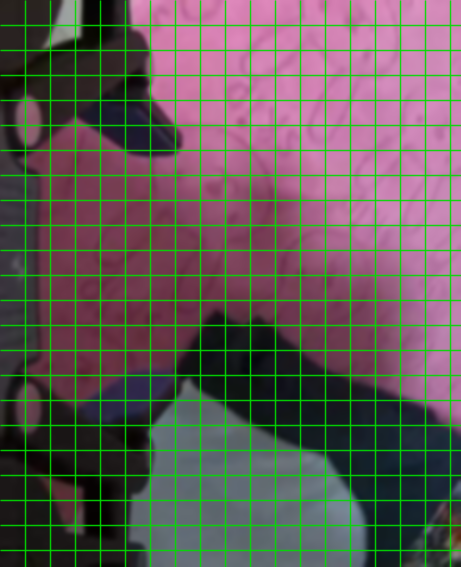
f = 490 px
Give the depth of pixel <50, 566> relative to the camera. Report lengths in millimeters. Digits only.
63
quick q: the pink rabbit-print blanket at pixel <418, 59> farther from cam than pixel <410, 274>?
No.
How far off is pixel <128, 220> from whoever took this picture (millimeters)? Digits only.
223
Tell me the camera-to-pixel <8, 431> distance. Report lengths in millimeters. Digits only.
61
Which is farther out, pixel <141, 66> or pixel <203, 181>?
pixel <203, 181>
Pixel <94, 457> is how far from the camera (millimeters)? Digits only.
79
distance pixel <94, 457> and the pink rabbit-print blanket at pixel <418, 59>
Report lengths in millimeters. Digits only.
246
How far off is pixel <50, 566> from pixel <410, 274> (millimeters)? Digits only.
262
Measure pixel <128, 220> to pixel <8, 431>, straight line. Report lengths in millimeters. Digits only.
170
